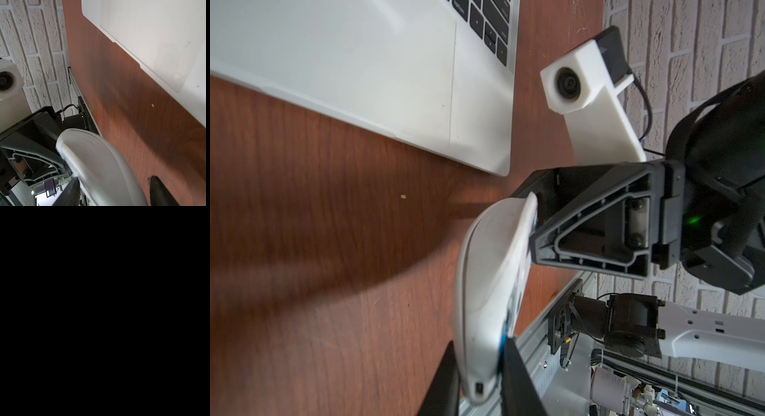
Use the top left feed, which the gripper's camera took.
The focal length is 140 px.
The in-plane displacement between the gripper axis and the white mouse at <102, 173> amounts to 9 millimeters to the left and 14 millimeters up.
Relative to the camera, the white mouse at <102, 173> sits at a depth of 88 millimeters.
